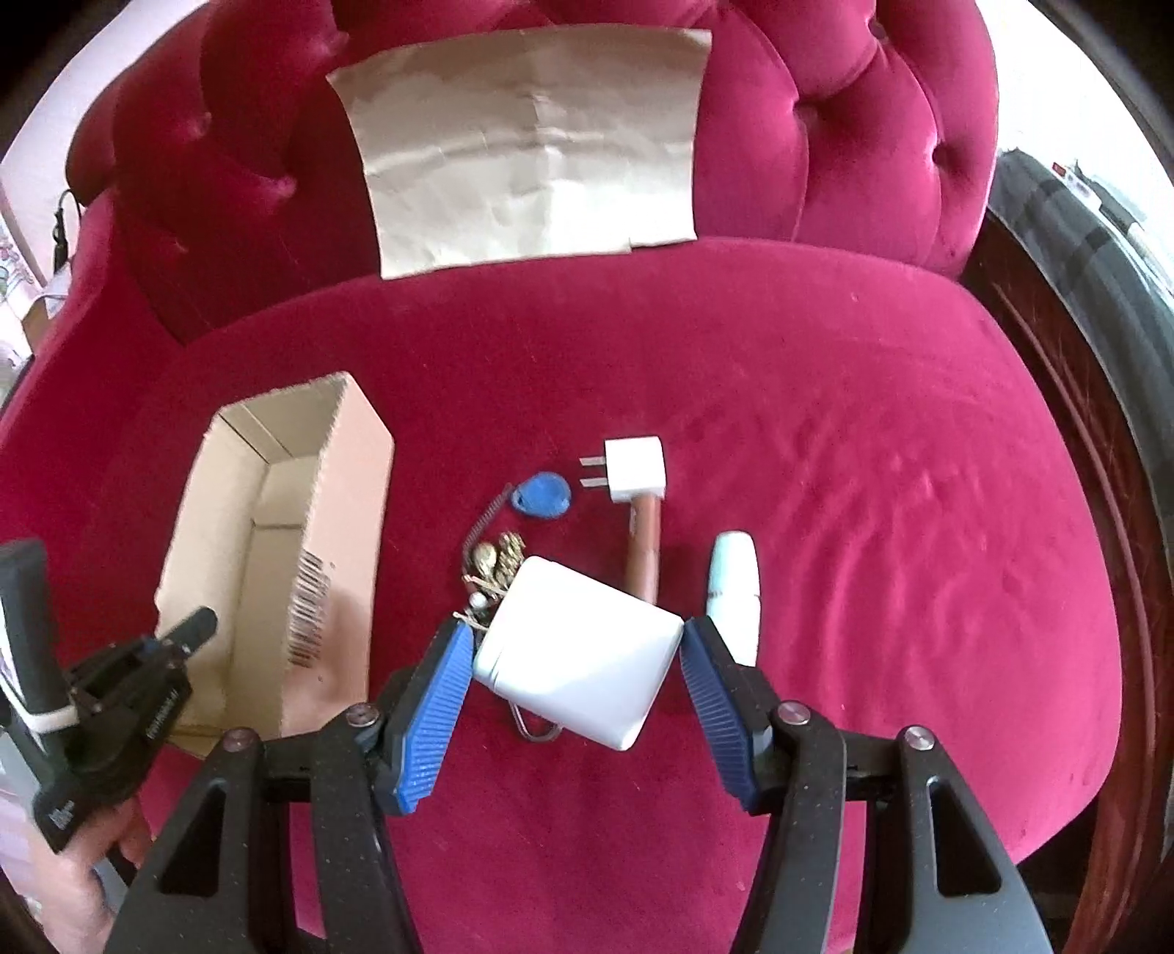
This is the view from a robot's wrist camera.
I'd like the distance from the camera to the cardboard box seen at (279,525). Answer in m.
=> 0.255 metres
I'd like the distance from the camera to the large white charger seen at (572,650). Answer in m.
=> 0.118 metres
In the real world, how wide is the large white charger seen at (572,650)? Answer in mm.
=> 50 millimetres
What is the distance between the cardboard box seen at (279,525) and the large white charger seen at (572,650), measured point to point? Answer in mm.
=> 244 millimetres
